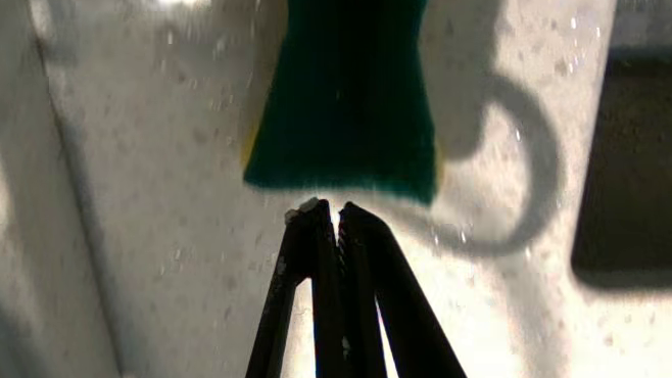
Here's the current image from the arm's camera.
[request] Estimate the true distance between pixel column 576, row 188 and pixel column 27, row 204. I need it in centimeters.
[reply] 16.1cm
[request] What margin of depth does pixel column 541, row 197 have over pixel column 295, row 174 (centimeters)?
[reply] 3.2cm
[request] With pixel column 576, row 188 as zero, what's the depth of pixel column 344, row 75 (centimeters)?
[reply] -4.2cm
